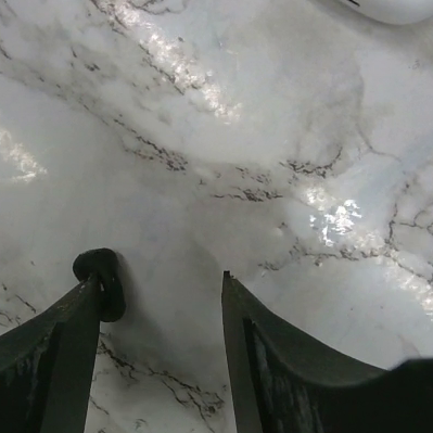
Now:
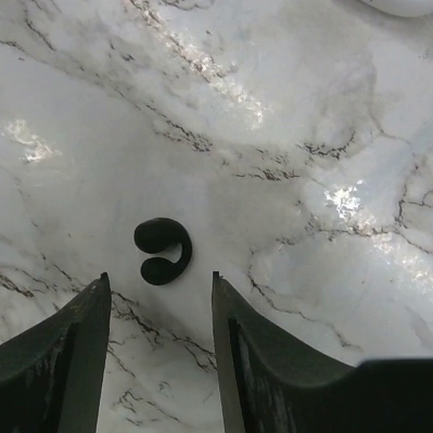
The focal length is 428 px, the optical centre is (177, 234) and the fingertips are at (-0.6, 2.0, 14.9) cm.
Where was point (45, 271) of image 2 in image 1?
[6, 303]
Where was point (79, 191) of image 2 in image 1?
[42, 215]
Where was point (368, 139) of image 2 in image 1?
[356, 156]
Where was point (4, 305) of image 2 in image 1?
out of view
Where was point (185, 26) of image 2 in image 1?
[155, 32]
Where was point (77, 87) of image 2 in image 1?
[36, 100]
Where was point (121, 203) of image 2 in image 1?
[88, 227]
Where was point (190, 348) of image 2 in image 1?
[168, 383]
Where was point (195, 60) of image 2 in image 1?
[167, 70]
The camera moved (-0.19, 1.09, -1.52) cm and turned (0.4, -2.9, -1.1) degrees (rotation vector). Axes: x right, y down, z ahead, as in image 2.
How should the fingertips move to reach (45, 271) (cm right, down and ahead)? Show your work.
Match in image 1: (6, 303)
Lens distortion: small
With the camera's turn undone = (6, 303) rotated by (-0.4, 2.9, 1.1) degrees = (29, 302)
Disparity in y = 302 - 271 = 31 px
Pixels from centre = 302 - 234 = 68 px
Depth = (focal length * move down - pixels from centre * move ahead) / disparity = (428 * 1.09 - 68 * (-1.52)) / 31 = (466.52 - (-103.36)) / 31 = 569.88 / 31 = 18.4 cm
Right of the camera = (x - centre x) * depth / focal length = (45 - 177) * 18.4 / 428 = -5.7 cm
Down from the camera = (y - centre y) * depth / focal length = (271 - 234) * 18.4 / 428 = 1.6 cm
Offset = (right, down, depth) - fingertips = (-5.7, 1.6, 18.4) - (-0.6, 2.0, 14.9) = (-5.1, -0.4, 3.5) cm
Between the fingers? no
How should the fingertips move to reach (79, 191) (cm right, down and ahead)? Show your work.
Match in image 1: (42, 215)
Lens distortion: small
With the camera's turn undone = (42, 215) rotated by (-0.4, 2.9, 1.1) degrees = (66, 216)
Disparity in y = 216 - 191 = 25 px
Pixels from centre = 216 - 234 = -18 px
Depth = (focal length * move down - pixels from centre * move ahead) / disparity = (428 * 1.09 - (-18) * (-1.52)) / 25 = (466.52 - 27.36) / 25 = 439.16 / 25 = 17.6 cm
Right of the camera = (x - centre x) * depth / focal length = (79 - 177) * 17.6 / 428 = -4.0 cm
Down from the camera = (y - centre y) * depth / focal length = (191 - 234) * 17.6 / 428 = -1.8 cm
Offset = (right, down, depth) - fingertips = (-4.0, -1.8, 17.6) - (-0.6, 2.0, 14.9) = (-3.4, -3.8, 2.7) cm
Between the fingers? no
